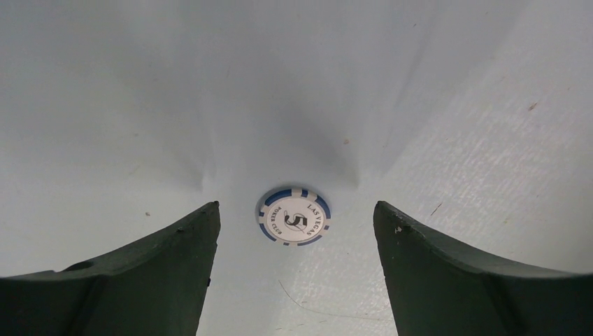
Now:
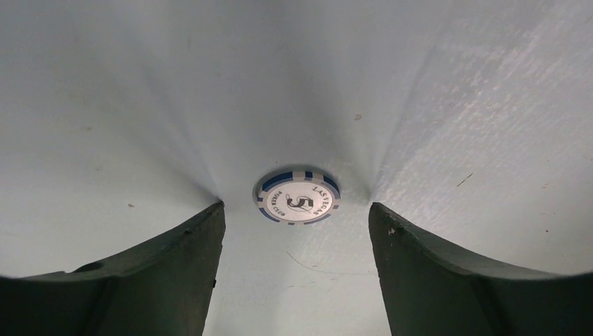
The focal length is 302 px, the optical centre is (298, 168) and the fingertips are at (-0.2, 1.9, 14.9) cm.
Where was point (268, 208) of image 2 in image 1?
[267, 225]
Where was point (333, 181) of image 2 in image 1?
[326, 202]
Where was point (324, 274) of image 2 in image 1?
[312, 313]
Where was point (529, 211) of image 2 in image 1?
[498, 248]
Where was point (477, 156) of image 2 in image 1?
[443, 185]
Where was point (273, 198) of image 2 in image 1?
[273, 214]
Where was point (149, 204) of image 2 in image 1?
[164, 214]
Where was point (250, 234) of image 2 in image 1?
[248, 255]
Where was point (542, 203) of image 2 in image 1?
[508, 240]
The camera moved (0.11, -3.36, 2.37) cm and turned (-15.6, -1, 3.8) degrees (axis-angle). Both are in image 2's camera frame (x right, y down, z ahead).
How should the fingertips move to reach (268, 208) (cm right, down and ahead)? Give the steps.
In image 1: (267, 225)
Lens distortion: small
Corrected for the turn = (267, 225) rotated by (15.6, 1, -3.8) degrees = (274, 144)
Shift in y = 144 - 208 = -64 px
Pixels from centre = 144 - 168 = -24 px
Depth = (focal length * move down - pixels from centre * move ahead) / shift = (302 * (-3.36) - (-24) * 2.37) / (-64) = (-1014.72 - (-56.88)) / (-64) = -957.84 / (-64) = 15.0 cm
Right of the camera = (x - centre x) * depth / focal length = (268 - 298) * 15.0 / 302 = -1.5 cm
Down from the camera = (y - centre y) * depth / focal length = (208 - 168) * 15.0 / 302 = 2.0 cm
From the fingertips = (right, down, depth) - fingertips = (-1.5, 2.0, 15.0) - (-0.2, 1.9, 14.9) = (-1.3, 0.1, 0.1) cm
Would the fingertips close on that exact spot? yes
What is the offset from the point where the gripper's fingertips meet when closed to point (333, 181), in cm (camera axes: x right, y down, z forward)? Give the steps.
In image 1: (326, 202)
Lens distortion: small
Corrected for the turn = (326, 202) rotated by (15.6, 1, -3.8) degrees = (331, 117)
Shift in y = 117 - 181 = -64 px
Pixels from centre = 117 - 168 = -51 px
Depth = (focal length * move down - pixels from centre * move ahead) / shift = (302 * (-3.36) - (-51) * 2.37) / (-64) = (-1014.72 - (-120.87)) / (-64) = -893.85 / (-64) = 14.0 cm
Right of the camera = (x - centre x) * depth / focal length = (333 - 298) * 14.0 / 302 = 1.6 cm
Down from the camera = (y - centre y) * depth / focal length = (181 - 168) * 14.0 / 302 = 0.6 cm
From the fingertips = (right, down, depth) - fingertips = (1.6, 0.6, 14.0) - (-0.2, 1.9, 14.9) = (1.8, -1.3, -0.9) cm
Would the fingertips close on that exact spot? maybe
